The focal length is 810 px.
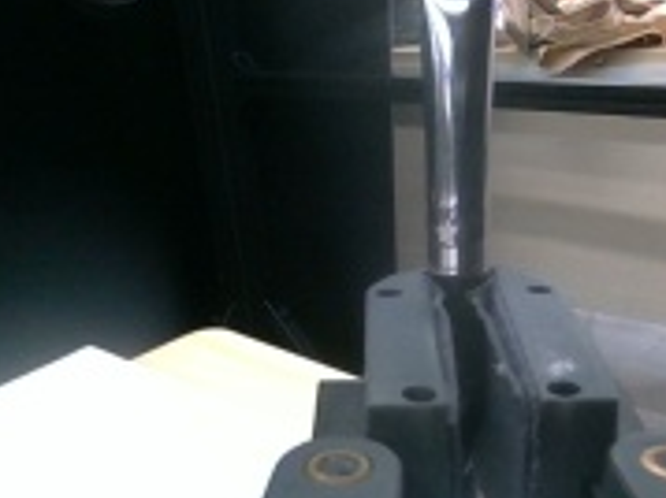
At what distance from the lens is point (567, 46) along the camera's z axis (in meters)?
1.361

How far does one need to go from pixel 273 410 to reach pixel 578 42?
1.055m

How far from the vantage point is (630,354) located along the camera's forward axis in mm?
1853

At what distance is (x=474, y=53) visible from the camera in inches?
3.31

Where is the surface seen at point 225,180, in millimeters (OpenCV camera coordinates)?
(-192, -123, 1488)

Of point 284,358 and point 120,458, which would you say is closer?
point 120,458

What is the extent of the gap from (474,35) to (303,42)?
4.261 ft

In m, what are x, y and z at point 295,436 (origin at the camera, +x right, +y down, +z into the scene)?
(-0.020, 0.102, 0.437)

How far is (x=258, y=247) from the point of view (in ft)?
5.070

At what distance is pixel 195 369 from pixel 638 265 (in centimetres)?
109.7

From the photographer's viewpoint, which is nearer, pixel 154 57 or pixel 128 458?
pixel 128 458

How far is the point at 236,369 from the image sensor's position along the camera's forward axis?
0.574m

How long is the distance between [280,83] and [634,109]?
61.3 centimetres

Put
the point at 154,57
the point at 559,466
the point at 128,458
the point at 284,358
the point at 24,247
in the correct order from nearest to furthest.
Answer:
the point at 559,466, the point at 128,458, the point at 284,358, the point at 24,247, the point at 154,57

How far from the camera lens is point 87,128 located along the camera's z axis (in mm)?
1373

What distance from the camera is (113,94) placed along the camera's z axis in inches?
55.24

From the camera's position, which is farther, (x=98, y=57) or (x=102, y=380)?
(x=98, y=57)

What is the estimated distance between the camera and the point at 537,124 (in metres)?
1.513

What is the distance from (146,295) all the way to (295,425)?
103.7 cm

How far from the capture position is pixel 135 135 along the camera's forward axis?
1440mm

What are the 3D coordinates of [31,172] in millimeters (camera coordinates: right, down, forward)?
(-471, -118, 1309)

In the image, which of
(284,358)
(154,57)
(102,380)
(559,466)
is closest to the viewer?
(559,466)

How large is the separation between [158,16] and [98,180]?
1.020 feet
